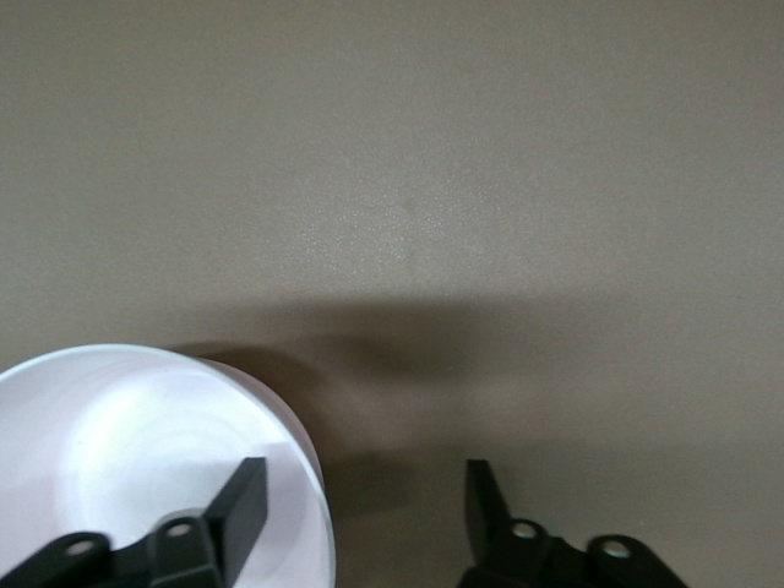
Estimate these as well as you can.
Prompt: aligned with the pale pink bowl near 136,447 within 5 cm?
Response: No

Prompt: what's the forward distance to the pale pink bowl near 136,447 from the fingertips along the tool axis
Response: 0.9 cm

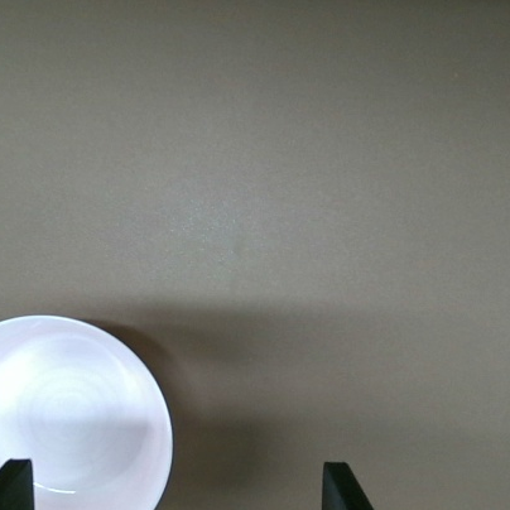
Prompt: aligned with the pink bowl near 43,441 within 3.7 cm?
Response: No

Prompt: what's the forward distance to the pink bowl near 43,441 from the fingertips along the tool axis
Response: 10.2 cm

